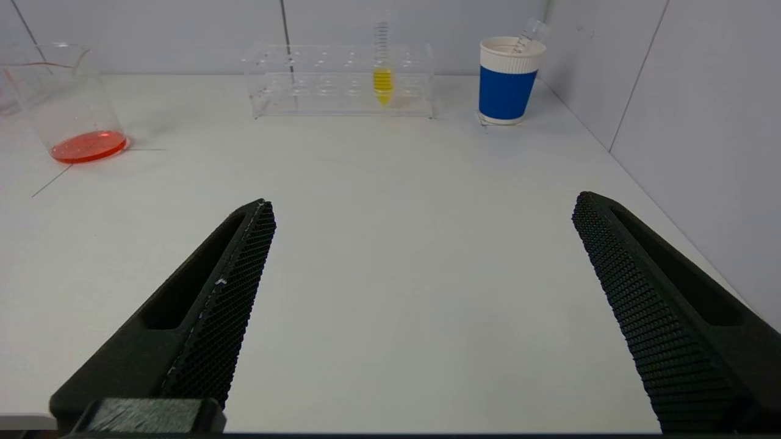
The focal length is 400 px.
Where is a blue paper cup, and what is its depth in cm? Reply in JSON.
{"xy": [508, 67], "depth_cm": 45.6}
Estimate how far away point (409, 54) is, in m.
0.642
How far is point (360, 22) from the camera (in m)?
0.613
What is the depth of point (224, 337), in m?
0.088
